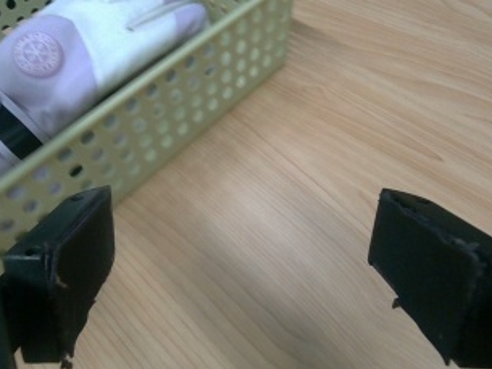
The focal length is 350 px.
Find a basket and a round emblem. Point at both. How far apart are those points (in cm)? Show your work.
Basket: pixel (116, 145), depth ≈ 20.6 cm
Round emblem: pixel (37, 53), depth ≈ 22.3 cm
Offset across the image ≈ 8.3 cm
Depth offset = 22.3 − 20.6 = 1.7 cm
Distance = √(offset across the image² + depth offset²) = √(8.3² + 1.7²) = 8.5 cm
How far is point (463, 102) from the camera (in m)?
0.256
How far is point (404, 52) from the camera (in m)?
0.289
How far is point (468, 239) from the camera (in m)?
0.069
